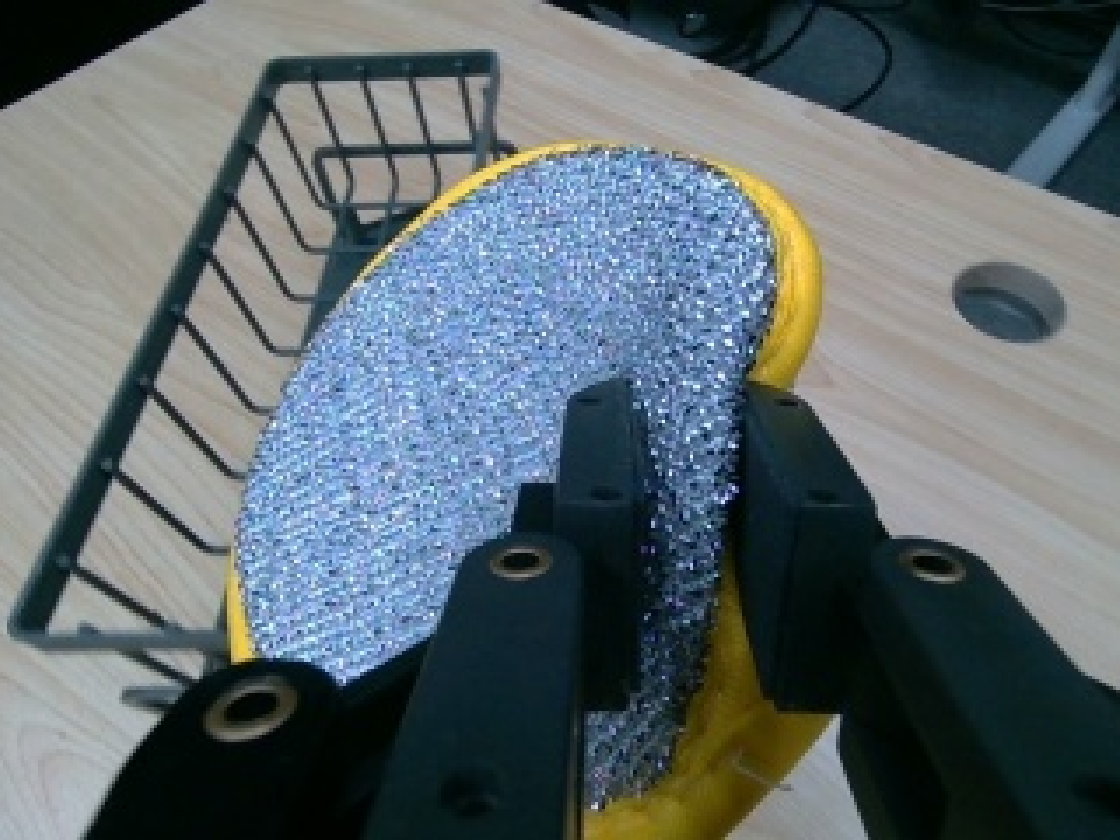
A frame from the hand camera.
2.2 centimetres: is the grey round inset at (1009,299) wider than that? Return a boolean.
Answer:
true
How far does the grey round inset at (1009,299) lie from the point of view of this shot?
Answer:
Maybe 36.7 centimetres.
